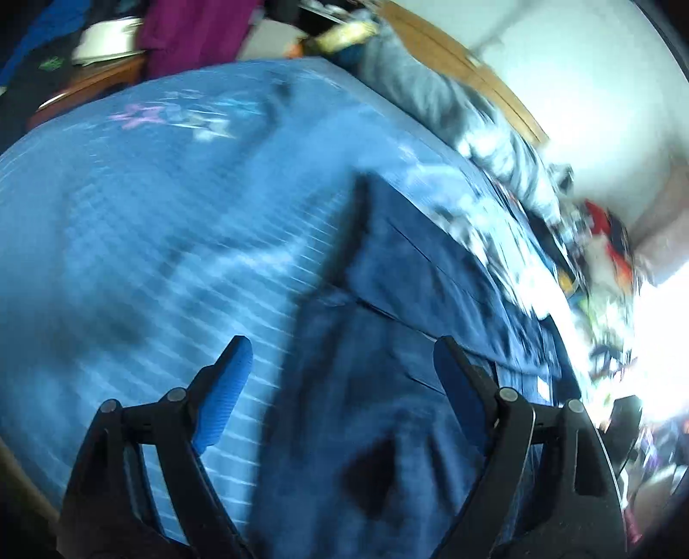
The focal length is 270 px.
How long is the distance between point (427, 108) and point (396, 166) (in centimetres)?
60.1

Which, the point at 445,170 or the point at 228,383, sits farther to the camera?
the point at 445,170

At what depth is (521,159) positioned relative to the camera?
846mm

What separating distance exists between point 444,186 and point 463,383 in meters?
0.483

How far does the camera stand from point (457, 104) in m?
0.736

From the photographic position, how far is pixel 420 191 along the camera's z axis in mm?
395

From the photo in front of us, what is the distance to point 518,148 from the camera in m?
0.826

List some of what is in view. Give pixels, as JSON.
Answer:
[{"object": "blue quilted bedspread", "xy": [129, 258]}]

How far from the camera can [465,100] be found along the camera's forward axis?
0.735 meters

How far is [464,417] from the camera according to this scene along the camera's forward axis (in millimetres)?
73

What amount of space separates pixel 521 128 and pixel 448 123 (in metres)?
0.634

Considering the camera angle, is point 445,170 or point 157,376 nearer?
point 157,376

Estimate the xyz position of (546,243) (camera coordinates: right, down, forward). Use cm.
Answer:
(91.0, -15.1, 91.3)

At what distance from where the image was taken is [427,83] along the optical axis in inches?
28.94

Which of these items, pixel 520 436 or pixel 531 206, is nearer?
pixel 520 436

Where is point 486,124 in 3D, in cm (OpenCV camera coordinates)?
(53.0, -56.3, 74.8)

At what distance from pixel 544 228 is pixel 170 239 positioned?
52.08 inches

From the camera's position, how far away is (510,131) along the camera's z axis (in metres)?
0.791
